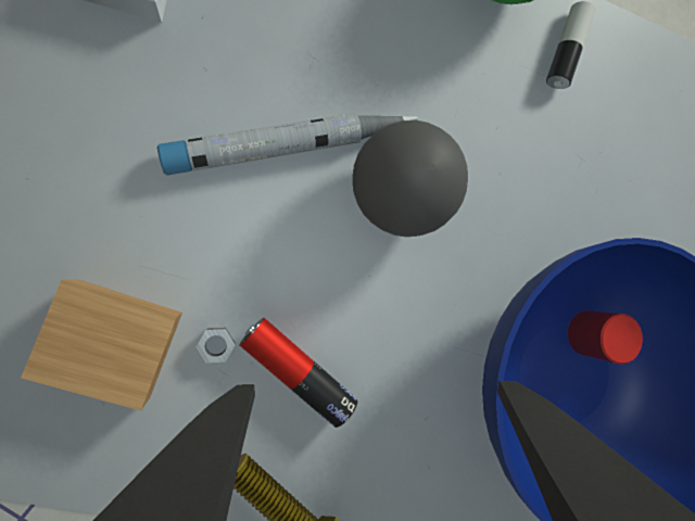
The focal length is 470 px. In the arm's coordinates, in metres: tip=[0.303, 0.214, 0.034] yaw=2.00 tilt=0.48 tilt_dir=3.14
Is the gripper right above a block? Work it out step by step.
Block: pixel (102, 344)
Going straight down, the gripper lands at: (317, 339)
Gap right in the picture ≈ -0.099 m
Gap up in the picture ≈ 0.005 m
Picture right, in the arm's axes = (cos(yaw), sin(yaw)) = (cos(2.00), sin(2.00)) = (-0.416, 0.909)
Picture up, in the arm's axes = (-sin(yaw), cos(yaw)) = (-0.909, -0.416)
Move = gap right × picture right + gap up × picture up = -0.099 × (-0.416, 0.909) + 0.005 × (-0.909, -0.416) = (0.037, -0.092) m
Target = tip + move = (0.303, 0.214) + (0.037, -0.092) = (0.340, 0.122) m
Distance to move = √(0.037² + (-0.092)²) = 0.099 m
Lined up (within 0.02 m)? 0.099 ≥ 0.02, so no
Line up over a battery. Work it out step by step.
Battery: pixel (299, 372)
Going straight down, the gripper lands at: (317, 339)
Gap right in the picture ≈ -0.012 m
Gap up in the picture ≈ -0.013 m
Picture right, in the arm's axes = (cos(yaw), sin(yaw)) = (cos(2.00), sin(2.00)) = (-0.416, 0.909)
Picture up, in the arm's axes = (-sin(yaw), cos(yaw)) = (-0.909, -0.416)
Move = gap right × picture right + gap up × picture up = -0.012 × (-0.416, 0.909) + (-0.013) × (-0.909, -0.416) = (0.017, -0.006) m
Target = tip + move = (0.303, 0.214) + (0.017, -0.006) = (0.320, 0.208) m
Distance to move = √(0.017² + (-0.006)²) = 0.018 m
Lined up before the move (within 0.02 m)? 0.018 < 0.02, so yes
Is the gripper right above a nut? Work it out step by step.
Nut: pixel (210, 355)
Going straight down, the gripper lands at: (317, 339)
Gap right in the picture ≈ -0.055 m
Gap up in the picture ≈ -0.005 m
Picture right, in the arm's axes = (cos(yaw), sin(yaw)) = (cos(2.00), sin(2.00)) = (-0.416, 0.909)
Picture up, in the arm's axes = (-sin(yaw), cos(yaw)) = (-0.909, -0.416)
Move = gap right × picture right + gap up × picture up = -0.055 × (-0.416, 0.909) + (-0.005) × (-0.909, -0.416) = (0.027, -0.048) m
Target = tip + move = (0.303, 0.214) + (0.027, -0.048) = (0.330, 0.166) m
Distance to move = √(0.027² + (-0.048)²) = 0.055 m
Lined up (within 0.02 m)? 0.055 ≥ 0.02, so no
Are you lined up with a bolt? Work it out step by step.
Bolt: pixel (269, 494)
Going straight down, the gripper lands at: (317, 339)
Gap right in the picture ≈ -0.027 m
Gap up in the picture ≈ -0.070 m
Picture right, in the arm's axes = (cos(yaw), sin(yaw)) = (cos(2.00), sin(2.00)) = (-0.416, 0.909)
Picture up, in the arm's axes = (-sin(yaw), cos(yaw)) = (-0.909, -0.416)
Move = gap right × picture right + gap up × picture up = -0.027 × (-0.416, 0.909) + (-0.070) × (-0.909, -0.416) = (0.075, 0.005) m
Target = tip + move = (0.303, 0.214) + (0.075, 0.005) = (0.378, 0.219) m
Distance to move = √(0.075² + 0.005²) = 0.075 m
Lined up (within 0.02 m)? 0.075 ≥ 0.02, so no
